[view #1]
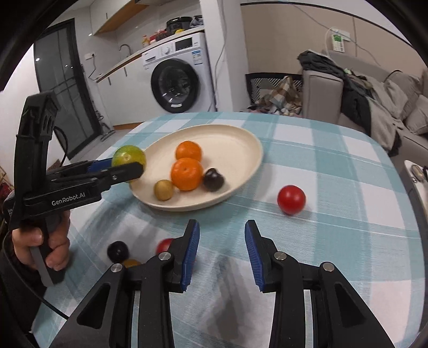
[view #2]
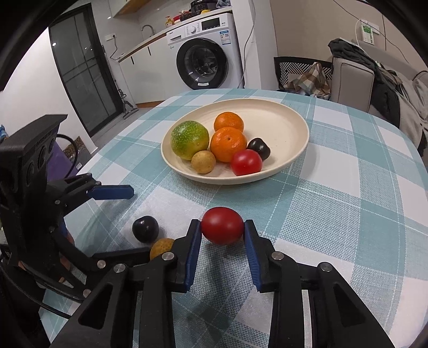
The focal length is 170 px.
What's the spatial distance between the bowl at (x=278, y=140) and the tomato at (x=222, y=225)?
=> Just about 15.6 centimeters.
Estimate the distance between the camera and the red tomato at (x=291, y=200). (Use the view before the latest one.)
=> Roughly 15.7 centimeters.
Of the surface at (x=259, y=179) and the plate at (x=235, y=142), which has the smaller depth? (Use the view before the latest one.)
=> Should be the surface at (x=259, y=179).
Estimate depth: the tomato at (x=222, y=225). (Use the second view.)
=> It's roughly 11.0 centimeters from the lens.
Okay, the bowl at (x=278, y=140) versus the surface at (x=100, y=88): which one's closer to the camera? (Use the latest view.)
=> It looks like the bowl at (x=278, y=140) is nearer.
